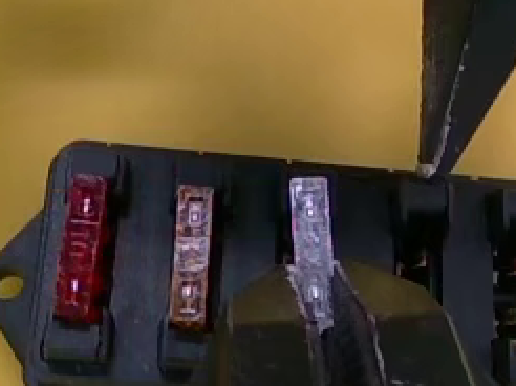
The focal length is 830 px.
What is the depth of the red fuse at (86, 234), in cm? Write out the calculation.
True span ≈ 2.1 cm
Edge pixels: (79, 324), (92, 177)
Span in the image = √((92 - 79)² + (324 - 177)²) = 148 px
Depth = focal length · true span / span in the image = 830 · 2.1 / 148 = 11.8 cm
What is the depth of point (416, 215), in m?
0.12
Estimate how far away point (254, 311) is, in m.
0.08
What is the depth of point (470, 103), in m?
0.12
